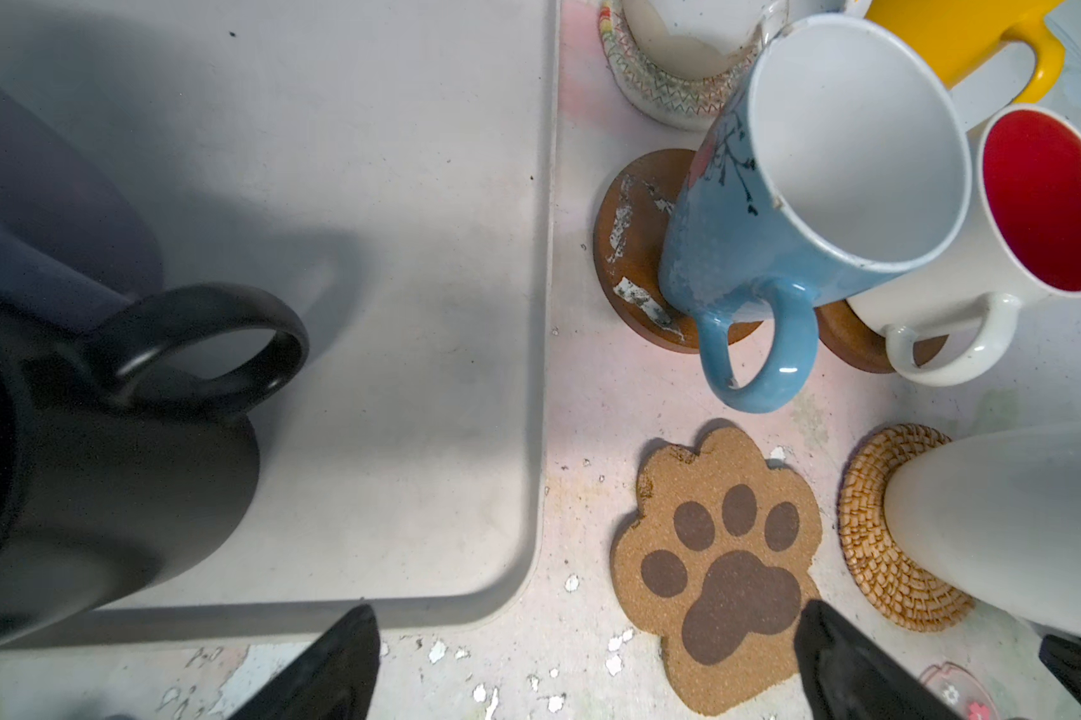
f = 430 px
Q: Who's closer to the camera, the paw coaster at <713, 554> or the black mug at <126, 459>?
A: The black mug.
Q: What's the as-the-crow-flies distance from the paw coaster at <713, 554> to the black mug at <126, 459>?
A: Approx. 22 cm.
Q: Width of the paw coaster at <713, 554> please.
A: Approx. 12 cm.
